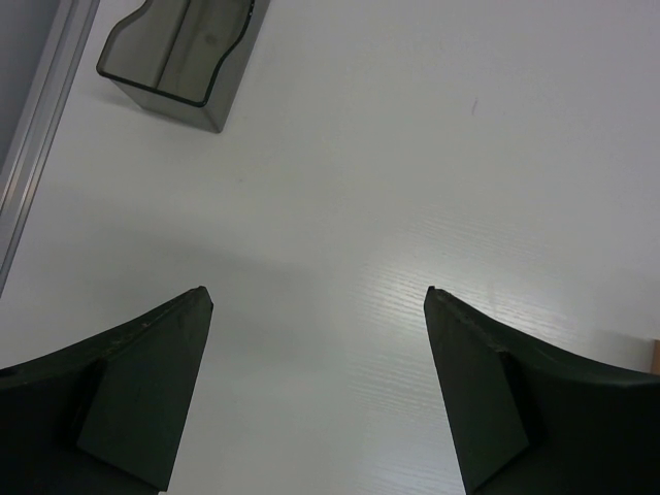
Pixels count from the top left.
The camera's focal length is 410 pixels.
(1) The translucent grey bin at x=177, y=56 closer than 19 cm to the fingertips? Answer yes or no.
Solution: No
